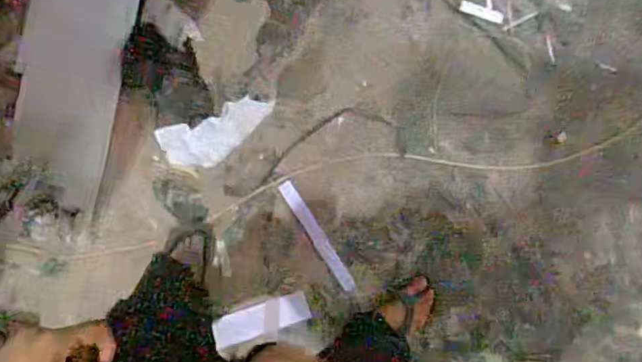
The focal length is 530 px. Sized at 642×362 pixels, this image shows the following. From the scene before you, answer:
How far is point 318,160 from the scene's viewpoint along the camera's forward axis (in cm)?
142.6

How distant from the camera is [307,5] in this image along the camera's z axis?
1.45 metres

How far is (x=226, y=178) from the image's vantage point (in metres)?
1.41

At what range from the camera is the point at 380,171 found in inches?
55.62

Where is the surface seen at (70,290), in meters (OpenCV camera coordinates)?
(-0.676, 0.297, 1.477)

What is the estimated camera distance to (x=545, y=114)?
1.39 metres

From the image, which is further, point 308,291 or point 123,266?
point 123,266

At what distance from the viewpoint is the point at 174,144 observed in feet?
4.83

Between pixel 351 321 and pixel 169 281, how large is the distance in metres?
0.74

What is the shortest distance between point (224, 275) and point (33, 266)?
0.50 metres

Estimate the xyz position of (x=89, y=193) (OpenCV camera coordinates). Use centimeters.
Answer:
(-62.7, 3.5, 148.2)

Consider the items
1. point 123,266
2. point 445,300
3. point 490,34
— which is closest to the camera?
point 445,300

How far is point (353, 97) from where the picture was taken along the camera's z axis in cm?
145.0

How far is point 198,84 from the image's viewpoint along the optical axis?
1468mm

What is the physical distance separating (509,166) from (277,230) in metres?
0.62

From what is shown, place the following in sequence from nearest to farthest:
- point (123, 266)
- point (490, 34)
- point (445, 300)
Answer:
1. point (445, 300)
2. point (490, 34)
3. point (123, 266)

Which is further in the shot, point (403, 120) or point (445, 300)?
point (403, 120)

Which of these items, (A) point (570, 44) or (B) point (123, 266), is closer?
(A) point (570, 44)

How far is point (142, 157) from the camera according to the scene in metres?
1.52

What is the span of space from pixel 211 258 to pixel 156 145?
1.136ft

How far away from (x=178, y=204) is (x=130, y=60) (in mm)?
402

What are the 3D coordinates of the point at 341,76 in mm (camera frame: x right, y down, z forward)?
(57, -286, 1461)

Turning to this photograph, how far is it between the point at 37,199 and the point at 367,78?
0.93 meters
